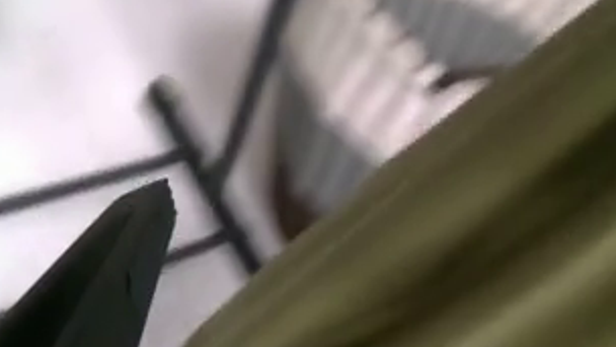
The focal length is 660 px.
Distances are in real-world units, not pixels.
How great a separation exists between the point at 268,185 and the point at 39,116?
332mm

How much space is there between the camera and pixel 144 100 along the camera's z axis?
3.411 ft

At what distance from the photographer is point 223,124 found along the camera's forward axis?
3.493ft

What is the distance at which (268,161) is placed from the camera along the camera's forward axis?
3.166ft

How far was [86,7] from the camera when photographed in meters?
1.102

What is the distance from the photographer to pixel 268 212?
979 millimetres

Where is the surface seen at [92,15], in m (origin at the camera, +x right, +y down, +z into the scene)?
(-0.337, -0.247, 1.095)

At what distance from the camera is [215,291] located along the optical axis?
2.995 feet

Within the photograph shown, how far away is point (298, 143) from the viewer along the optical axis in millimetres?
803

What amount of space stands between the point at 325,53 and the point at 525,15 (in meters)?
0.349

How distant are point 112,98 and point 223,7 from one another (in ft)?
0.943

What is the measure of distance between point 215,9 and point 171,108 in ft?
0.848

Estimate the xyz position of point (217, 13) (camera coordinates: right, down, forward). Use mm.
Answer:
(-154, -275, 1186)

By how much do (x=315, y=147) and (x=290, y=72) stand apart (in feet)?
0.290

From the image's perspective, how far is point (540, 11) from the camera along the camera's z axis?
865 millimetres

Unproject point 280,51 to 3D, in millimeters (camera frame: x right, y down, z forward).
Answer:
(-30, -138, 777)

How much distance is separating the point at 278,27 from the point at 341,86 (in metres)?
0.086

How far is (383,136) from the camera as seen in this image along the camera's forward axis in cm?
67.6
